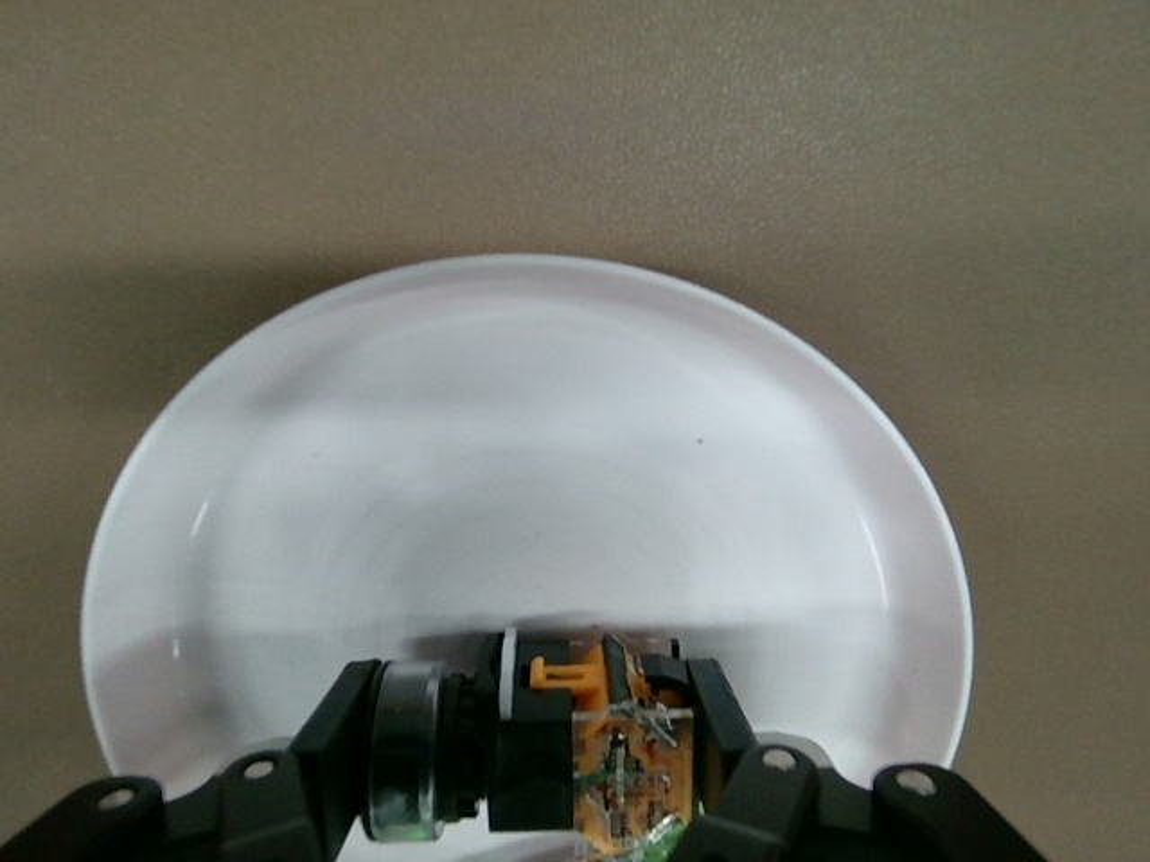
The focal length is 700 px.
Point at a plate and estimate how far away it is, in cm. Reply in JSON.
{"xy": [453, 449], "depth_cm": 14.4}
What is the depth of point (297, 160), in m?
0.132
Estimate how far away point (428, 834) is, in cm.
12.9
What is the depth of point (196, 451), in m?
0.132
